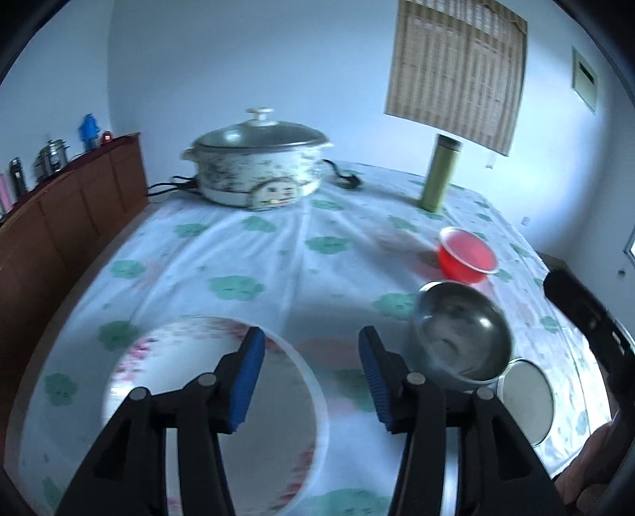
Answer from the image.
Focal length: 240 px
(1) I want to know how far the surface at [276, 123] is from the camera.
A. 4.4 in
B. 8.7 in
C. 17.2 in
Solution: C
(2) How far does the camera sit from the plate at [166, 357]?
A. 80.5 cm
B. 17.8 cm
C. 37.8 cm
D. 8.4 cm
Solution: B
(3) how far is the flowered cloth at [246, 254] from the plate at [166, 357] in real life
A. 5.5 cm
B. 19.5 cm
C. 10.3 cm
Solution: B
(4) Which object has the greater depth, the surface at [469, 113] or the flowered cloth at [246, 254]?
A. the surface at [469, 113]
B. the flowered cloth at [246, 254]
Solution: A
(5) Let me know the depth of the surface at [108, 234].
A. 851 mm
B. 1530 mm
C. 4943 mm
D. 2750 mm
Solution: B
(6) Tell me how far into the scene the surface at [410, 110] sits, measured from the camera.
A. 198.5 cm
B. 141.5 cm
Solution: B
